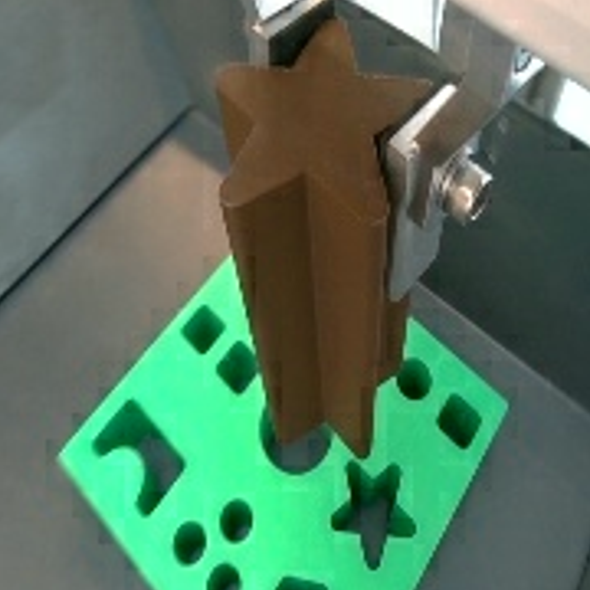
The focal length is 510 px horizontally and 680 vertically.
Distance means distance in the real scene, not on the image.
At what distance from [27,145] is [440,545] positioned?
0.449 meters

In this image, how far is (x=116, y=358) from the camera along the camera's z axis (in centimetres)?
45.0

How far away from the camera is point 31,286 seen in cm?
48.5

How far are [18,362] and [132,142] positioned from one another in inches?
7.79

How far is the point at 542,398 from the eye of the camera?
0.418 metres

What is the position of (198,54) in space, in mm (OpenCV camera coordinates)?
(-100, -189, 543)

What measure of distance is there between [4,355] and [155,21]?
297 millimetres

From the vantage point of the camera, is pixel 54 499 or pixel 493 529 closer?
pixel 493 529

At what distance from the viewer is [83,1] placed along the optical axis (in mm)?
521

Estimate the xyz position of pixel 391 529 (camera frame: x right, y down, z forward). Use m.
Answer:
(0.070, 0.126, 0.361)

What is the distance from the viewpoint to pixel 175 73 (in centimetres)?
56.8

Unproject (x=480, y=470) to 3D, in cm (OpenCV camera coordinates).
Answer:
(14.7, 10.5, 39.5)

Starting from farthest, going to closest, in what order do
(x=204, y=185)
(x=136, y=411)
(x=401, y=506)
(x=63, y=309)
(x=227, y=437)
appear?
1. (x=204, y=185)
2. (x=63, y=309)
3. (x=136, y=411)
4. (x=227, y=437)
5. (x=401, y=506)

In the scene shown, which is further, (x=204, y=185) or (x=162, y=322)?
(x=204, y=185)

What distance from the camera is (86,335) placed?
0.461 meters

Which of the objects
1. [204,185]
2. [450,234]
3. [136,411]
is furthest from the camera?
[204,185]

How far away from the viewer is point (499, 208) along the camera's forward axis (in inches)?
15.58

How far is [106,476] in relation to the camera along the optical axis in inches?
13.99

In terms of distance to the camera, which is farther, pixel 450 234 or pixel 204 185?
pixel 204 185

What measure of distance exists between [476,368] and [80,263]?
0.371 m

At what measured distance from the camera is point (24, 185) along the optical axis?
48.8 centimetres

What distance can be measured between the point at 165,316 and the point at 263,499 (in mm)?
178

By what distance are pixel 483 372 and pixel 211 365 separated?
229mm
